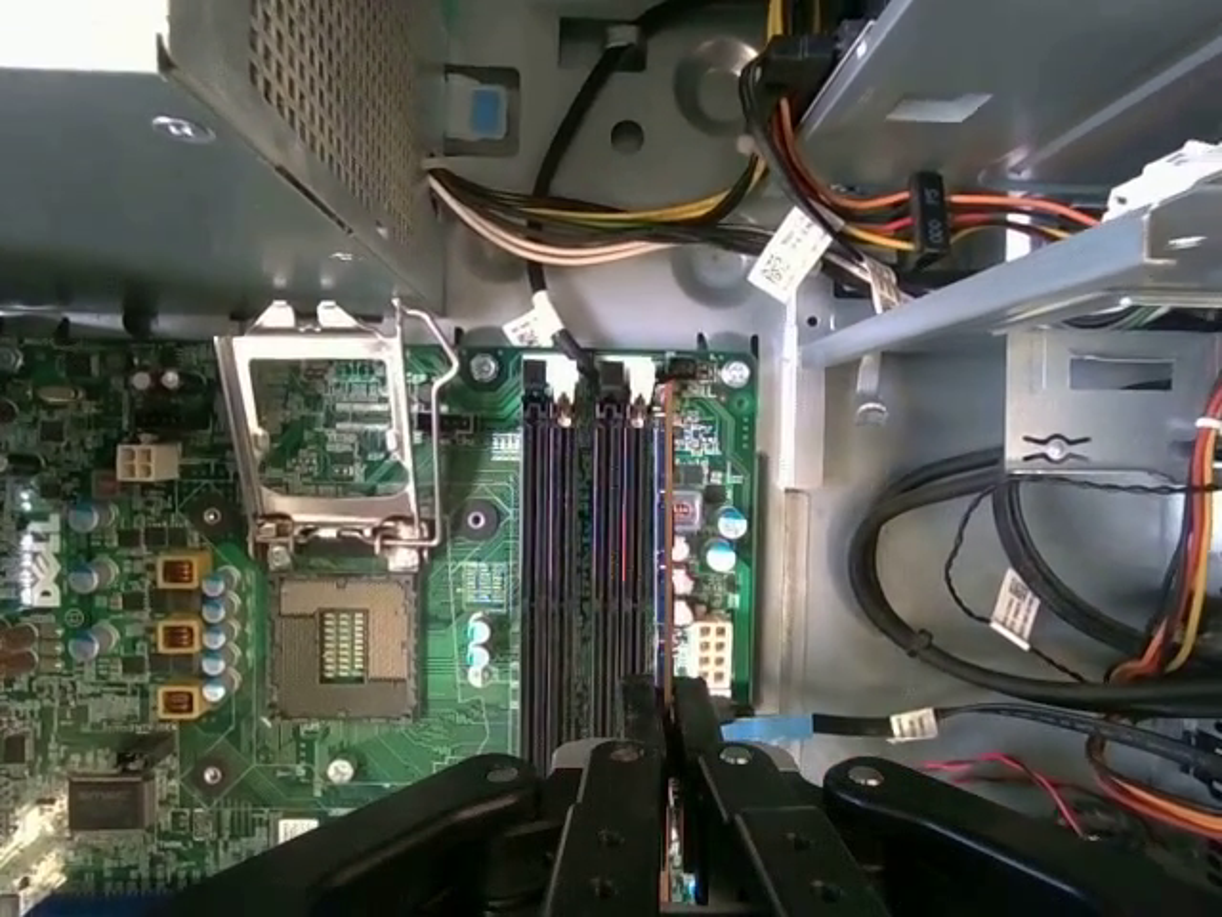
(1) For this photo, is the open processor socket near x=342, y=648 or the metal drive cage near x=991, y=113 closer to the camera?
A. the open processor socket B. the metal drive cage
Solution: B. the metal drive cage
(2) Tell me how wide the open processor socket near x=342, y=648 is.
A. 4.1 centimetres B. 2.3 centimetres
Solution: A. 4.1 centimetres
